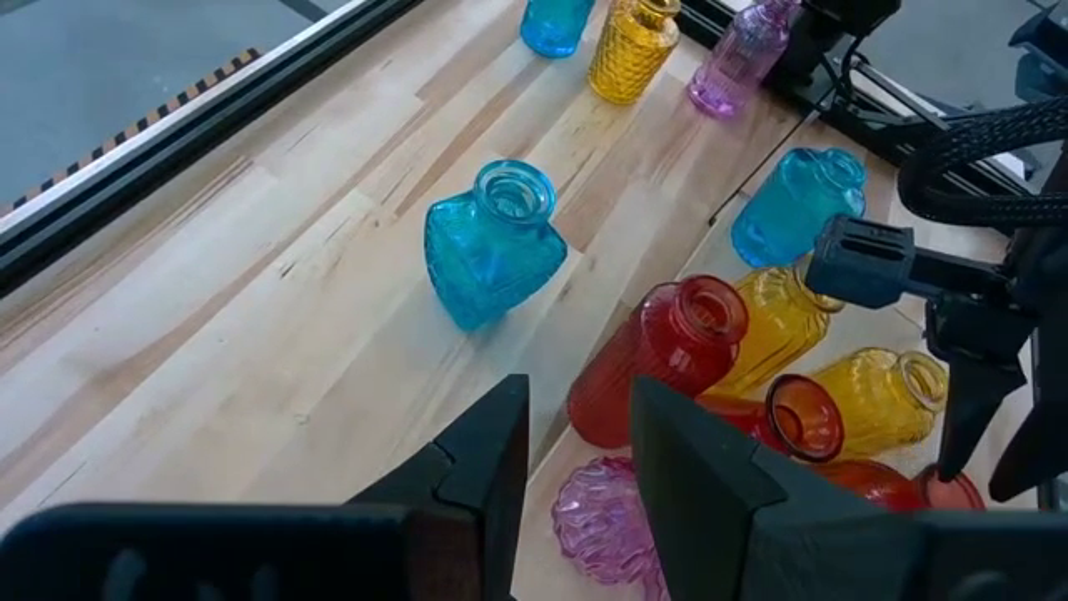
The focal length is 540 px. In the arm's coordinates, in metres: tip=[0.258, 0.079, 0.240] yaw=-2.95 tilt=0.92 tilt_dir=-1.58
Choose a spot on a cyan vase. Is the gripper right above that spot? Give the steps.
Cyan vase: at (493, 242)
Where the gripper would land: (443, 553)
Error right in the image ≈ 0.001 m
Error up in the image ≈ 0.149 m
Image right, in the arm's axes = (cos(yaw), sin(yaw)) = (cos(-2.95), sin(-2.95)) = (-0.982, -0.190)
Image up, in the arm's axes = (-sin(yaw), cos(yaw)) = (0.190, -0.982)
Move = error right × image right + error up × image up = 0.001 × (-0.982, -0.190) + 0.149 × (0.190, -0.982) = (0.027, -0.147) m
New position = tip + move = (0.258, 0.079) + (0.027, -0.147) = (0.285, -0.068) m
Length of the move = √(0.027² + (-0.147)²) = 0.149 m
Lined up (within 0.02 m)? 0.149 ≥ 0.02, so no
